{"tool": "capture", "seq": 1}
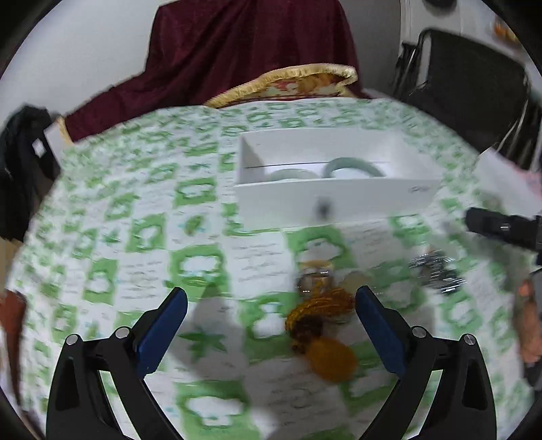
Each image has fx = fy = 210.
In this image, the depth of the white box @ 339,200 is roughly 0.149 metres.
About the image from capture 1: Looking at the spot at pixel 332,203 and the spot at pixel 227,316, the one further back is the spot at pixel 332,203.
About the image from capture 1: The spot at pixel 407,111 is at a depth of 0.406 metres.
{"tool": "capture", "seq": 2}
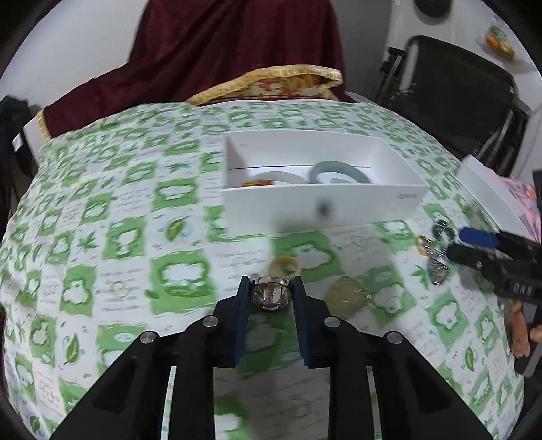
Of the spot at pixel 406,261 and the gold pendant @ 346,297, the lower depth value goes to the gold pendant @ 346,297.
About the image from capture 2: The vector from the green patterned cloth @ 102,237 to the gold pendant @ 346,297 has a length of 0.204 metres.
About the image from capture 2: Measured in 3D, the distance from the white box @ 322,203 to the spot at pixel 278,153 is 0.093 metres.
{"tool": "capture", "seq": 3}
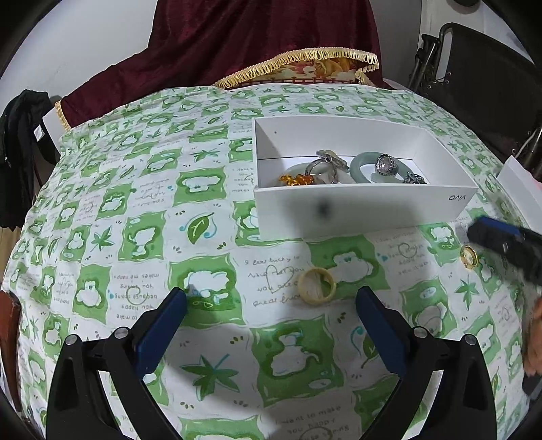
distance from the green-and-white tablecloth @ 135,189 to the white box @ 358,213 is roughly 0.194 metres
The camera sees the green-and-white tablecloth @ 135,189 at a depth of 0.169 metres.
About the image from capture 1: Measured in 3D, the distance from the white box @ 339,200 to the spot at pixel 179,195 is 0.151 metres.
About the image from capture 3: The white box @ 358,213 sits 0.119 metres from the camera.
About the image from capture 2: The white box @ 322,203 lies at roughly 0.145 metres from the camera.
